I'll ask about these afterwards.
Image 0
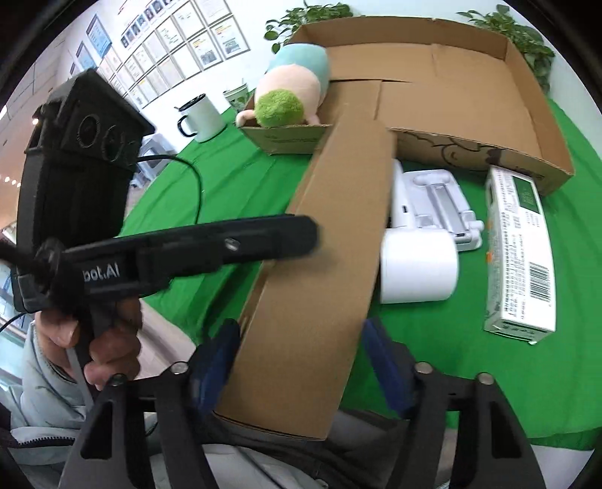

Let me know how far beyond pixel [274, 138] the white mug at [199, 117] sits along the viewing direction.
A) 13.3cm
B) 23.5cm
A)
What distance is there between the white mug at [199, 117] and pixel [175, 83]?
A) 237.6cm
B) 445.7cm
A)
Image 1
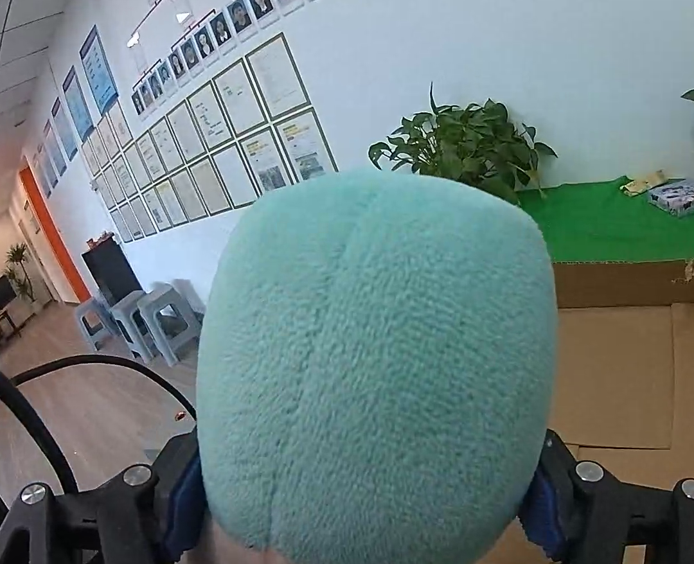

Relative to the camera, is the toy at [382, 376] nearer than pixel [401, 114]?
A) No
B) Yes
B)
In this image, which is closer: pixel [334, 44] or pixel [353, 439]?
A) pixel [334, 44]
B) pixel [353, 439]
B)
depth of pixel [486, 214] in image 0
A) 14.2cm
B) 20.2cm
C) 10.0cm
B)
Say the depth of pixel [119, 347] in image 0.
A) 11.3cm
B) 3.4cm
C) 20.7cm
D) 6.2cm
A)
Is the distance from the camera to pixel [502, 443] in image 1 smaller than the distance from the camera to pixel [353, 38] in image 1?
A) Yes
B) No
A)
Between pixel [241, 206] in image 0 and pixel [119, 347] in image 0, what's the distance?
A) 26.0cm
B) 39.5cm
A)
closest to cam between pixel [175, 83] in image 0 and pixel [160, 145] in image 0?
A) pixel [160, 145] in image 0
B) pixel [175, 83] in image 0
B)
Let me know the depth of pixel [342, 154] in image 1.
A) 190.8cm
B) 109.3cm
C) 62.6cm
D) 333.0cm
A)
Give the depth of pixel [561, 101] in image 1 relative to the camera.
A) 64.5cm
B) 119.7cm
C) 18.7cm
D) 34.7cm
B)
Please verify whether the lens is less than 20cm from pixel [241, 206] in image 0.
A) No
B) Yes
A)
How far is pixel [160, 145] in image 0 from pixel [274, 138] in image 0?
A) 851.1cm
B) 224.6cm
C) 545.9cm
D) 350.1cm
D)
